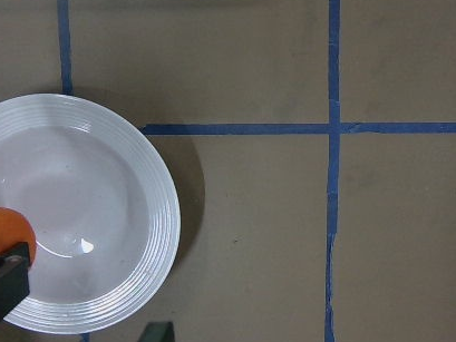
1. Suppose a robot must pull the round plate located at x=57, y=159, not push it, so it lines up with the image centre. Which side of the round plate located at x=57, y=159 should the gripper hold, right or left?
Right.
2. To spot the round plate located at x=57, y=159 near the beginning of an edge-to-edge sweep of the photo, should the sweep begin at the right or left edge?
Left.
